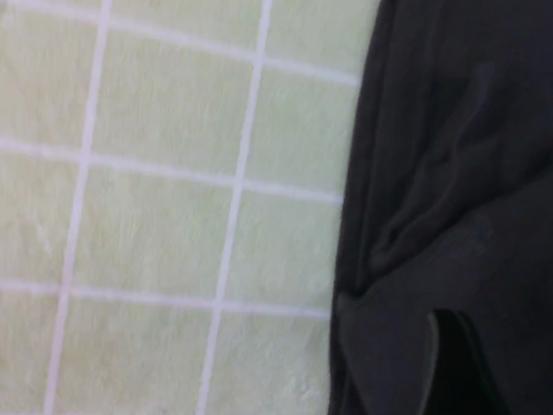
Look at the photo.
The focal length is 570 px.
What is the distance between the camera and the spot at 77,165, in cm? 18.1 cm
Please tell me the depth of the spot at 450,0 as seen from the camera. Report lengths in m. 0.194 m
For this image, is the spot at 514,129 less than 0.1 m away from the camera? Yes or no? no
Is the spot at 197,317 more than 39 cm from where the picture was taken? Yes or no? no
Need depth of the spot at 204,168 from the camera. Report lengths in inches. 7.4 in
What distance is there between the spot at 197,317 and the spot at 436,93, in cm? 11.2 cm
